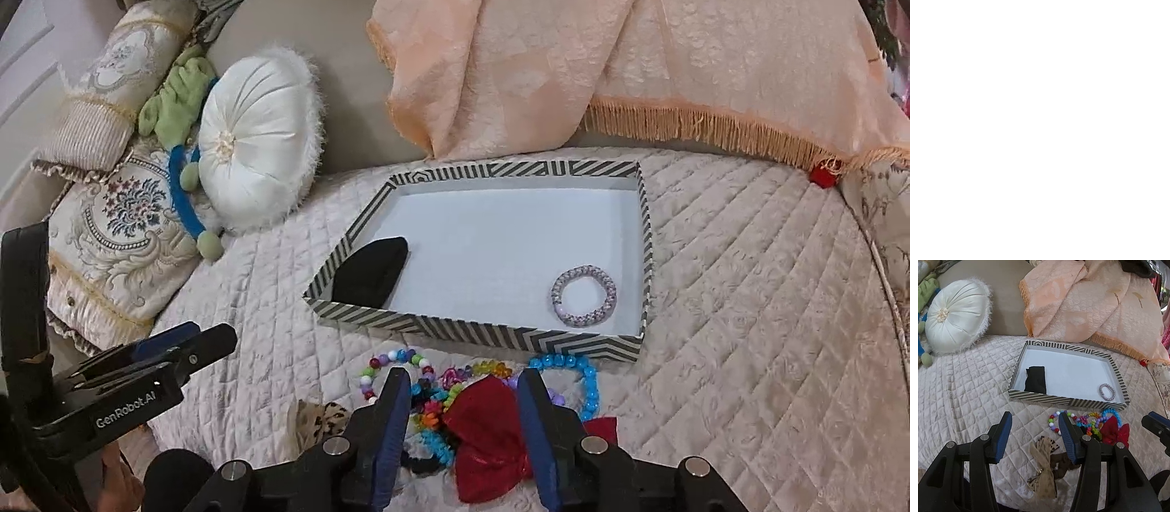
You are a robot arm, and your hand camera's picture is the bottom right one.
**State how much farther from the camera the spot at pixel [993, 402] is than the spot at pixel [991, 468]. [centimeters] Format: JSON**
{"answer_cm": 10.1}

**The tan leopard-print bow located at [1045, 463] or the spot at pixel [1004, 381], which one's closer? Format: JSON**
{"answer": "tan leopard-print bow located at [1045, 463]"}

**The spot at pixel [1042, 399] — depth in centimeters? Format: JSON**
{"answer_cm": 27.7}

**Say the depth of the spot at pixel [1005, 365]. [centimeters] Format: JSON**
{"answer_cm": 37.0}

**What's the range from the camera to the spot at pixel [1044, 465] in centimeters? Format: JSON**
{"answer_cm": 17.1}

